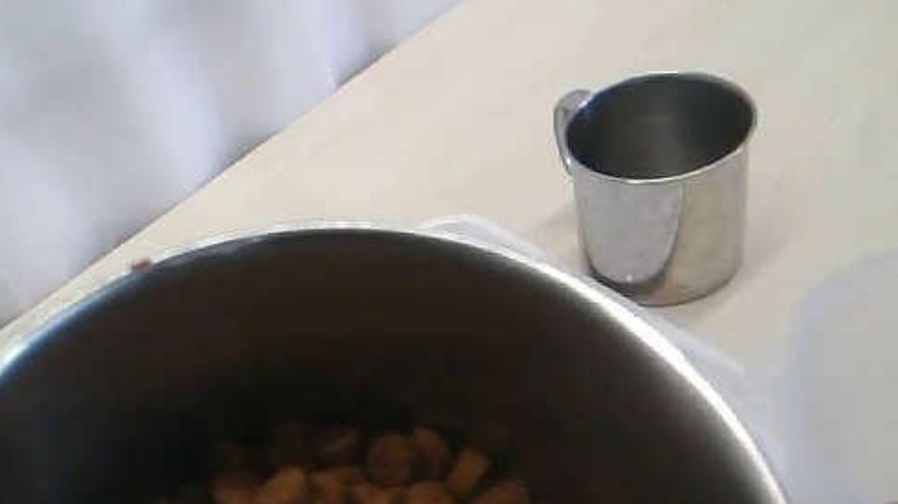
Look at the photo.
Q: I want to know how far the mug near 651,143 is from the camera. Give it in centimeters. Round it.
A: 42 cm
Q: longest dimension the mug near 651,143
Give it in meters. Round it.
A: 0.10 m
